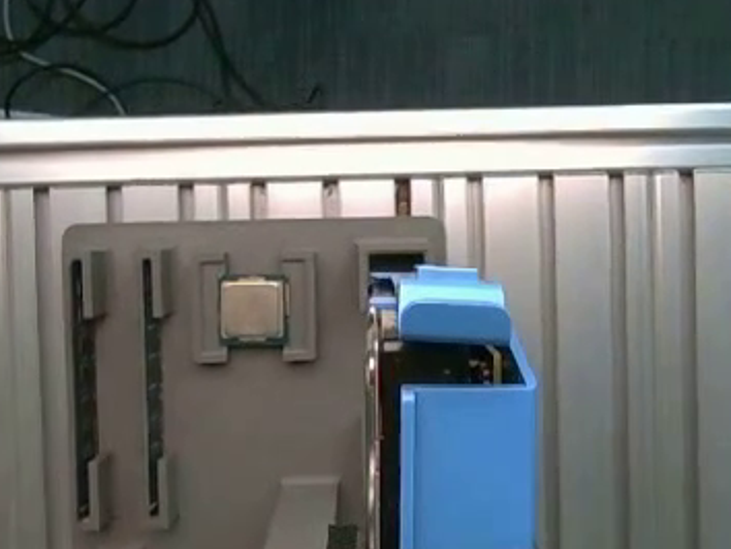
Are the camera and the tray at (178, 432) separated by more than 40 in?
A. No
B. Yes
Answer: A
Are the camera and the spot at (581, 386) separated by more than 41 in?
A. Yes
B. No
Answer: B
Are the camera and the spot at (498, 539) separated by more than 9.4 in?
A. Yes
B. No
Answer: B
Are the camera and the spot at (126, 504) separated by more than 10 in?
A. No
B. Yes
Answer: B
Are the camera and the spot at (85, 426) separated by more than 20 in?
A. Yes
B. No
Answer: B
